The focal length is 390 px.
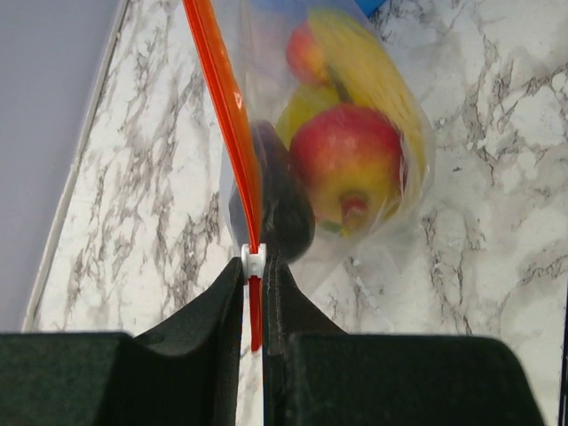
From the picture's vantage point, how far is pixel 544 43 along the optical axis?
14.31 inches

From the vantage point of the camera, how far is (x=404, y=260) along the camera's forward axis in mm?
373

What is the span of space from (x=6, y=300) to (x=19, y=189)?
0.188m

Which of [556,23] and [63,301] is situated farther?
[63,301]

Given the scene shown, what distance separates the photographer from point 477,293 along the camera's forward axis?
33.7cm

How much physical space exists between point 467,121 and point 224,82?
313mm

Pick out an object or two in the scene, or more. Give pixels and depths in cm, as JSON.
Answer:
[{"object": "dark eggplant", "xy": [283, 209], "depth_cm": 17.5}]

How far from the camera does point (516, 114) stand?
1.179ft

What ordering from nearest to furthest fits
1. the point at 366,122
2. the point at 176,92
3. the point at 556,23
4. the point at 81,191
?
the point at 366,122 → the point at 556,23 → the point at 176,92 → the point at 81,191

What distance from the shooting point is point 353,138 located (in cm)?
21.4

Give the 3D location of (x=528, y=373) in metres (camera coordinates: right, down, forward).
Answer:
(0.195, 0.128, 0.306)

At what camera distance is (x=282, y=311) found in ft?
0.303

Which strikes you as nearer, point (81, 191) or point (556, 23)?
point (556, 23)

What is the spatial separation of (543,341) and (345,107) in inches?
9.94

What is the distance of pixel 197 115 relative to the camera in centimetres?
55.9

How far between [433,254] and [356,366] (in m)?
0.357

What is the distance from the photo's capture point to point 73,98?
2.295 ft

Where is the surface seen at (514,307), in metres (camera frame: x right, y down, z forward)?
(0.192, 0.079, 0.322)
